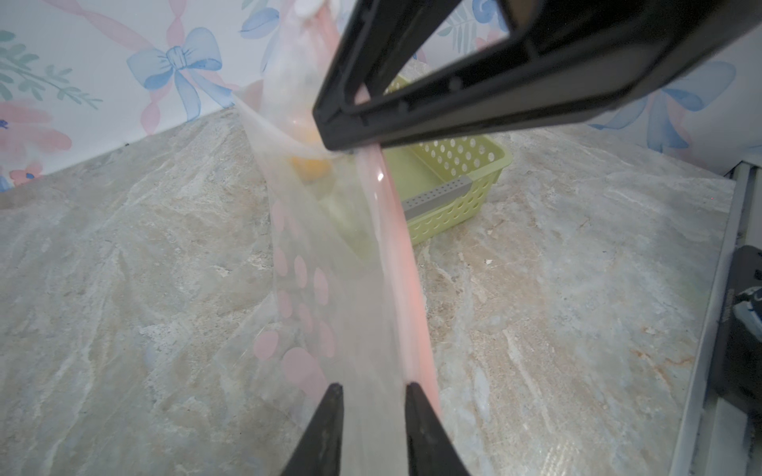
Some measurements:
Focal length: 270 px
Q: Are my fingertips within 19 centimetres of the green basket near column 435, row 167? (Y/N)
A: N
